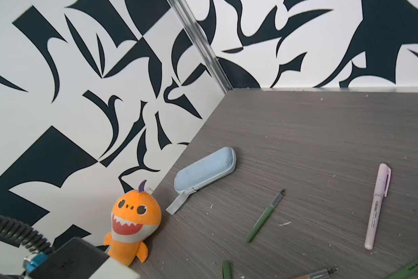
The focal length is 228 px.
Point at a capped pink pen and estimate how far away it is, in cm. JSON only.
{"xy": [378, 206], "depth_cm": 35.1}
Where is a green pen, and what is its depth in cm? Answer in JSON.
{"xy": [265, 216], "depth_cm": 44.5}
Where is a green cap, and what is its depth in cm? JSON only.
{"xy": [227, 277], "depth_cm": 40.9}
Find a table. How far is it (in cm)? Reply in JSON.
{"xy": [412, 128], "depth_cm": 40.4}
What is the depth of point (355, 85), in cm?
54.9
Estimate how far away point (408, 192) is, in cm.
34.9
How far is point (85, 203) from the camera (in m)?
0.64
